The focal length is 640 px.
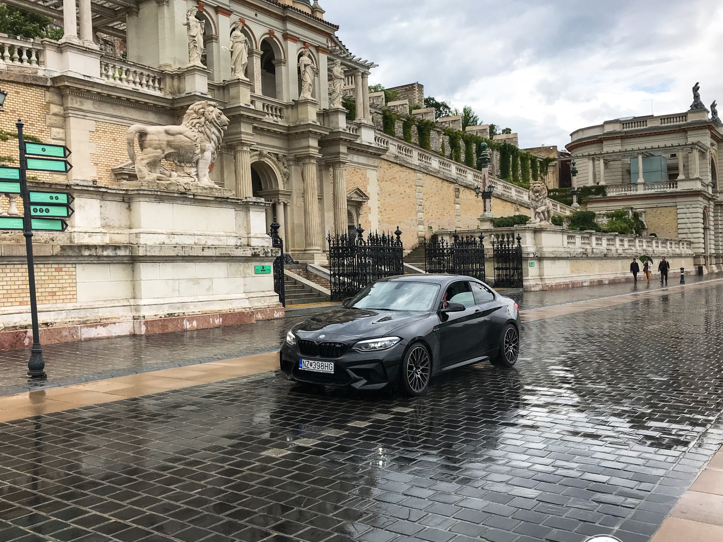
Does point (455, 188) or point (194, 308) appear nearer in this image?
point (194, 308)

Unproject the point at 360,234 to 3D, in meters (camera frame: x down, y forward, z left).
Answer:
(-1.39, 24.50, 0.05)

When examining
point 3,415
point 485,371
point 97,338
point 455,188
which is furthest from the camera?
point 455,188

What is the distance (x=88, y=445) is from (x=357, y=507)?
3.03 meters

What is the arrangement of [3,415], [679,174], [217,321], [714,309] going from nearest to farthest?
[3,415], [217,321], [714,309], [679,174]

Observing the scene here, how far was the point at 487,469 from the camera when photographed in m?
5.12

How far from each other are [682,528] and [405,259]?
3274cm

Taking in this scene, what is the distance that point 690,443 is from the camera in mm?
5723

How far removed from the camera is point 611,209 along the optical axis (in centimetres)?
6576

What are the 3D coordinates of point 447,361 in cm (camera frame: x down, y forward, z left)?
(123, 863, -117)

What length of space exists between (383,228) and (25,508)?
33711 mm

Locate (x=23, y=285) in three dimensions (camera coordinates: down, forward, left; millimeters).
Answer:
(285, 12906, 6832)

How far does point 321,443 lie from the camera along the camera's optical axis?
5930 millimetres

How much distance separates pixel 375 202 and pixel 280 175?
7.90 meters

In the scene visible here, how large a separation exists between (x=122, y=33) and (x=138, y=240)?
20531 millimetres

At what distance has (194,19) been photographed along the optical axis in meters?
25.8

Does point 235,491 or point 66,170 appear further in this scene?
point 66,170

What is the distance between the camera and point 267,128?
97.7ft

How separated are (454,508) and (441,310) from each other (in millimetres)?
4372

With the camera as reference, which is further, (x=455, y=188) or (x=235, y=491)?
(x=455, y=188)

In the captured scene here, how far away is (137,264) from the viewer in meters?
14.9

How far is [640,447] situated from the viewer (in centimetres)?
568

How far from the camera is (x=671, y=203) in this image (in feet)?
209
